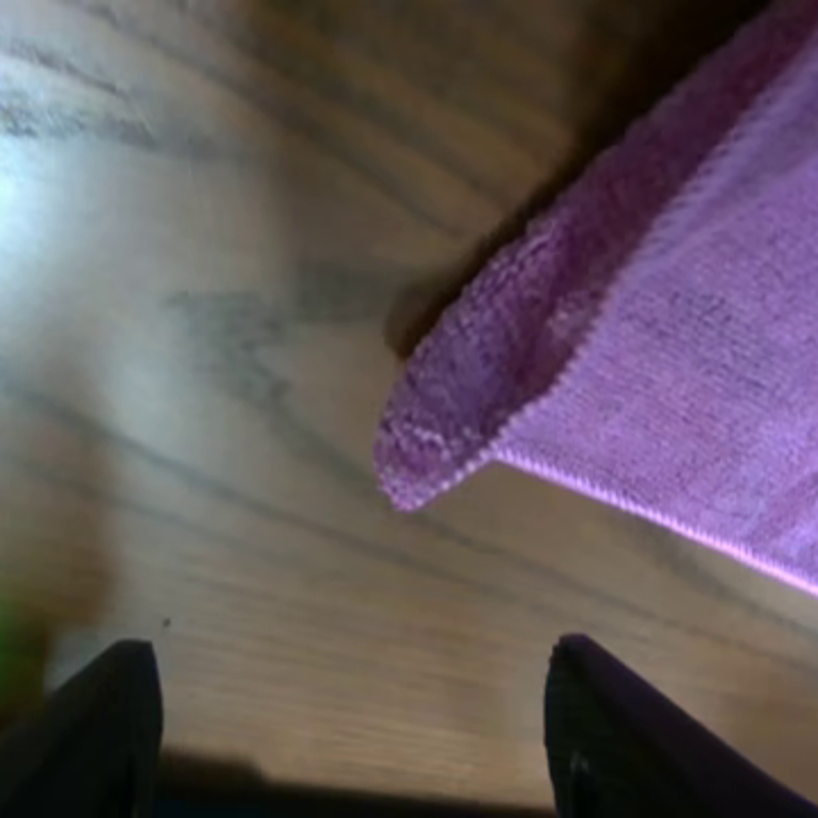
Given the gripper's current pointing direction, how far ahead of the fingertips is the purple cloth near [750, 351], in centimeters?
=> 8.4 centimeters.
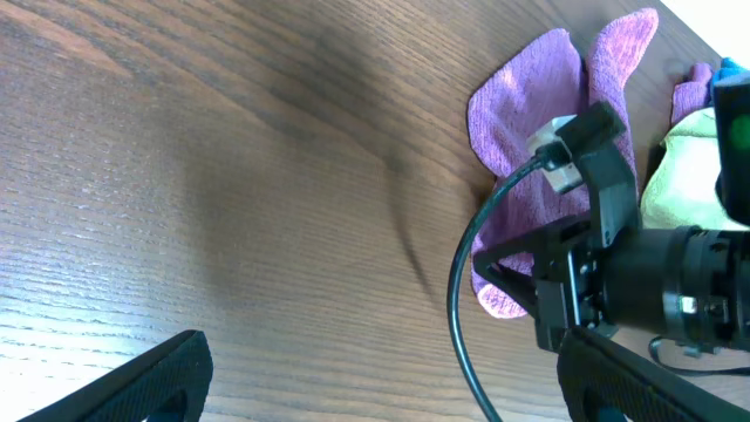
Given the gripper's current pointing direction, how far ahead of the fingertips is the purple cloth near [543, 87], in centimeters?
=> 30.4 centimeters.
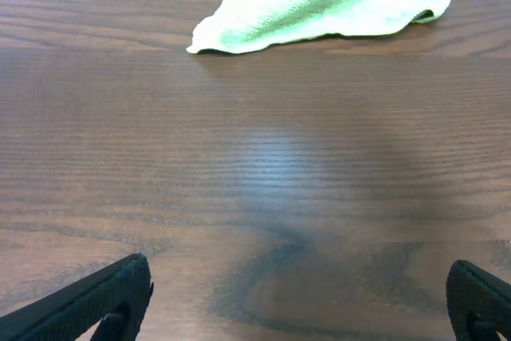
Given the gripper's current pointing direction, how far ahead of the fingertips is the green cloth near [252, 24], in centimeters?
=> 21.7 centimeters.
